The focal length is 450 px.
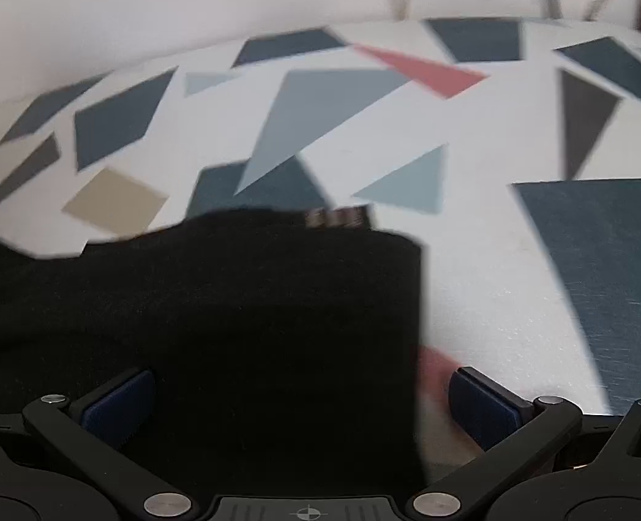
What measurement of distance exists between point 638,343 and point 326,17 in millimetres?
414

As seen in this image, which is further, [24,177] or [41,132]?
[41,132]

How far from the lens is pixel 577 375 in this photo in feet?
0.506

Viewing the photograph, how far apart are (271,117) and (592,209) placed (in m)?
0.217

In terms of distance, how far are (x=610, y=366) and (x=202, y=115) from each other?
1.024 ft

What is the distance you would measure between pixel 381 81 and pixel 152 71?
0.794 ft

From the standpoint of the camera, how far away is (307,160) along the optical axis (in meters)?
0.270

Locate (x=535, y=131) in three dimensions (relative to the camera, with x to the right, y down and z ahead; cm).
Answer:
(13.8, -8.2, 26.2)

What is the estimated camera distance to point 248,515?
0.055 meters

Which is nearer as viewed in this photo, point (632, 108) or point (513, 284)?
point (513, 284)

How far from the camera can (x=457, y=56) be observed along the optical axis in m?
0.347

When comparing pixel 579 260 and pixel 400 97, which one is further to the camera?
pixel 400 97

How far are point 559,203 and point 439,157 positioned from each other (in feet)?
0.246

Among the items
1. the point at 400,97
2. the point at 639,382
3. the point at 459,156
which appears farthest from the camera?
the point at 400,97

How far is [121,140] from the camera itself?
326 mm

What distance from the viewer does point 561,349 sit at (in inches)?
6.42

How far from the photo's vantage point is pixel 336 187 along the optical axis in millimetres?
249

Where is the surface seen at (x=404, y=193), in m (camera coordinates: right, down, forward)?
(0.045, -0.035, 0.237)

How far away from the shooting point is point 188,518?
5.4 centimetres

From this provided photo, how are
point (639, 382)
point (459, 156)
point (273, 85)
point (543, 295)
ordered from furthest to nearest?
point (273, 85)
point (459, 156)
point (543, 295)
point (639, 382)

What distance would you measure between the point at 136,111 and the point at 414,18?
292mm

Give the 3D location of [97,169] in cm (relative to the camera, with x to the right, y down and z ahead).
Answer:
(-16.3, -6.7, 30.3)

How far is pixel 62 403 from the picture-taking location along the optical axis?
3.40 inches
